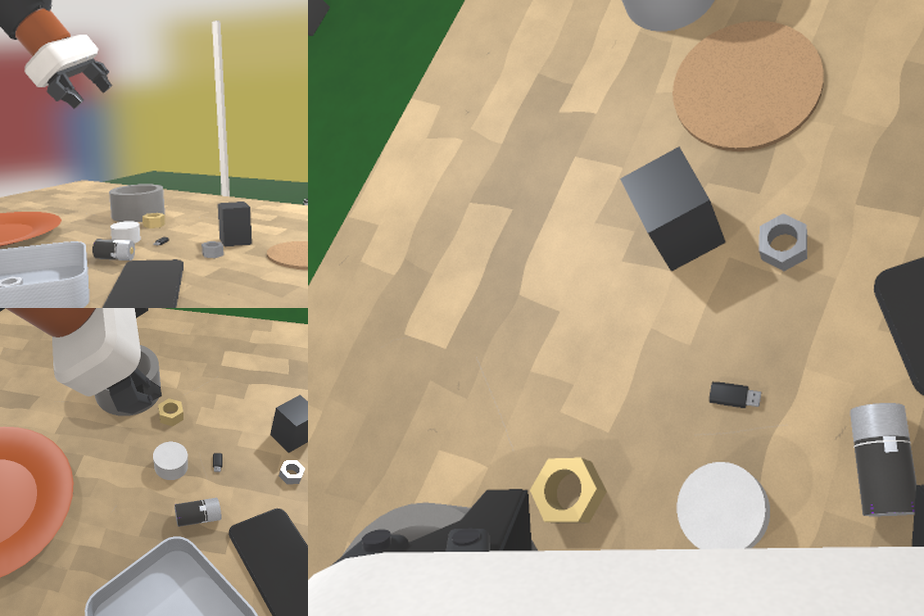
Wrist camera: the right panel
[request] Up or down, in the image from the gripper's camera, to point the fingers at the block at column 674, row 208?
[reply] up
[request] Right or left: which way to slide the gripper toward the plug at column 733, row 395?
[reply] right
[request] Okay so which is closer to the fingers, the cylinder at column 723, row 507 or the nut at column 551, row 485?
[reply] cylinder
[request] How much lateral travel brings the tool tip in line with the battery at column 883, row 459? (in inches) Use signs: + is right.
[reply] 3.5
[request] What is the distance between the camera and the block at column 674, row 208? (in inches)
[reply] 13.9
[request] what's the side-to-side gap from the fingers to the block at column 674, row 208
(in inches) Count right as positive.
[reply] -0.3
[request] how far forward must the claw go to be level with the plug at column 733, row 395
(in inches)
[reply] 8.4
